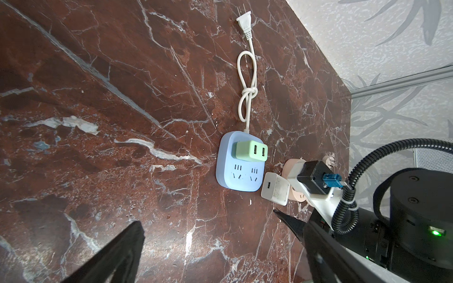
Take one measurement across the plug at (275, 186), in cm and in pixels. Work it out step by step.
Real span: about 5.4 cm
Endpoints: (272, 201), (279, 175)
Span in the image = sqrt((279 - 272)^2 + (201 - 175)^2) = 27 px
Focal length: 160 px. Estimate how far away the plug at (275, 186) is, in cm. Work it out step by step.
Depth = focal length * real span / span in the image = 160 * 5.4 / 27 = 32.0 cm
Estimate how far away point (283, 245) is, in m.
0.40
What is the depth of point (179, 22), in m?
0.26
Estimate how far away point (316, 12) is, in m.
0.51
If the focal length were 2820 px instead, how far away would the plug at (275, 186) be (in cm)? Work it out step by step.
Depth = focal length * real span / span in the image = 2820 * 5.4 / 27 = 564.0 cm
